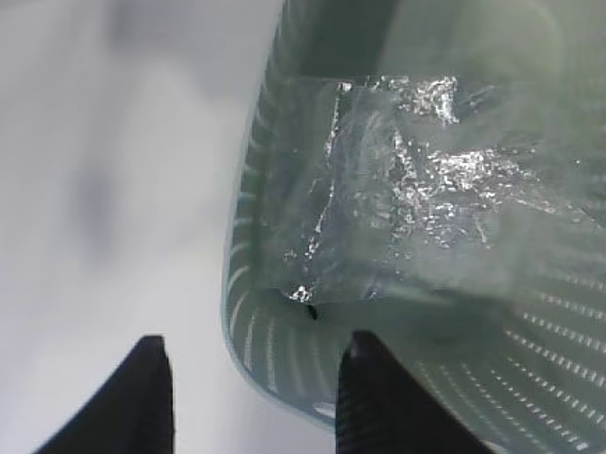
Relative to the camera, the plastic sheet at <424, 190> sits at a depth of 0.278 m.
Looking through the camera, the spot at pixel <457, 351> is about 0.319 m away.
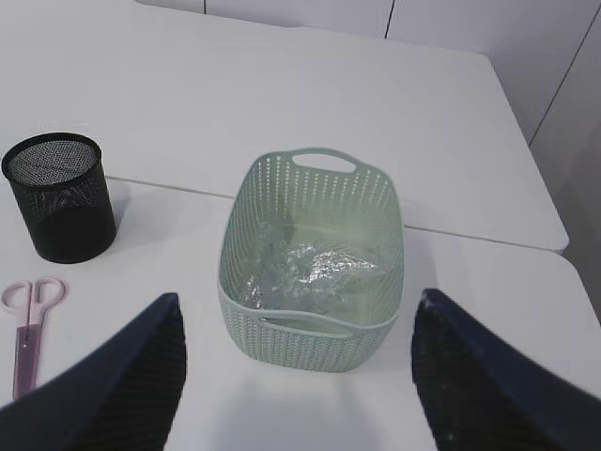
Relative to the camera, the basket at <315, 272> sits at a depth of 0.434 m.
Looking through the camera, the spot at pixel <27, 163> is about 0.449 m away.
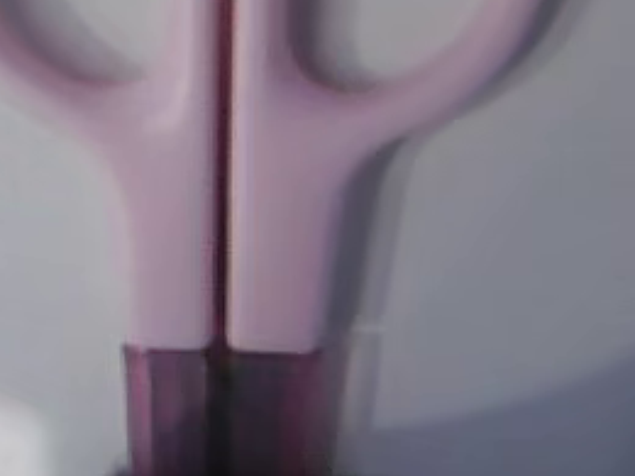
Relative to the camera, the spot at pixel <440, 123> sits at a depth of 0.107 m.
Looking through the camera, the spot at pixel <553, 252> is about 0.110 m away.
